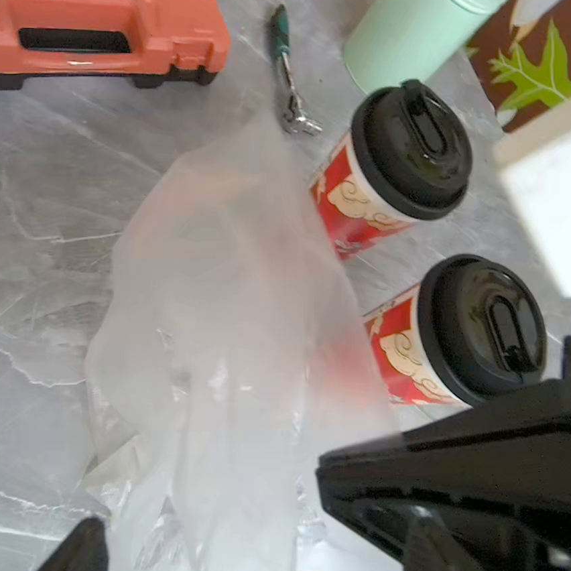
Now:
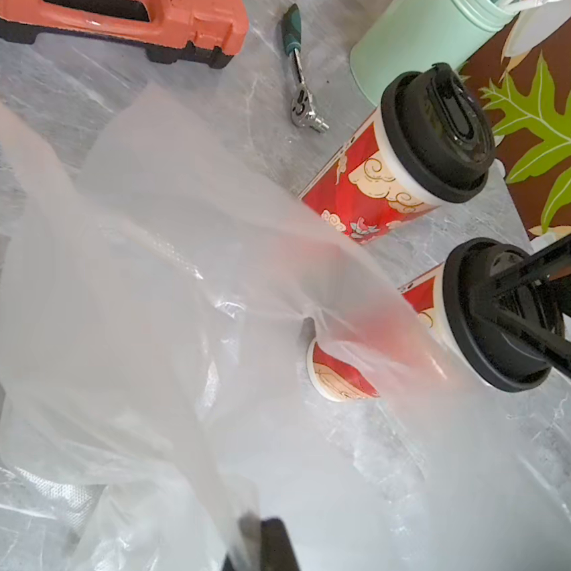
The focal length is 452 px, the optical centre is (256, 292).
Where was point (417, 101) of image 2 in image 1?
[386, 121]
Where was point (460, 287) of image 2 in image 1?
[434, 308]
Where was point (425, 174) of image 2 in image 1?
[397, 196]
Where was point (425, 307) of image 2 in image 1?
[403, 329]
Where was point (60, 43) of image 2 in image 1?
[47, 84]
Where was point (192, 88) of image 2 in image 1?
[180, 109]
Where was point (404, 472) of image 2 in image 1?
hidden
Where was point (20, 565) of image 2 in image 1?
out of view
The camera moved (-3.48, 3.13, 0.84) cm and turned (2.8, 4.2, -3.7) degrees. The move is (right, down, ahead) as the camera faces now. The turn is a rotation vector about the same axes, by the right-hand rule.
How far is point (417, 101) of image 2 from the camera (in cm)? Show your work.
Same point in image 1: (386, 121)
Lens distortion: small, but non-square pixels can throw off triangulation
Estimated depth ~ 27.3 cm
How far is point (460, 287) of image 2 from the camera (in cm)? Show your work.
Same point in image 1: (434, 308)
Lens distortion: small
Corrected for the turn = (434, 308) rotated by (-2.8, -4.2, 3.7) degrees = (395, 340)
Disparity in x = 395 - 460 = -65 px
Pixels from centre = 395 - 256 = 139 px
Depth = (focal length * move right - pixels from centre * move ahead) / disparity = (452 * (-3.48) - 139 * 0.84) / (-65) = (-1572.96 - 116.76) / (-65) = -1689.72 / (-65) = 26.0 cm
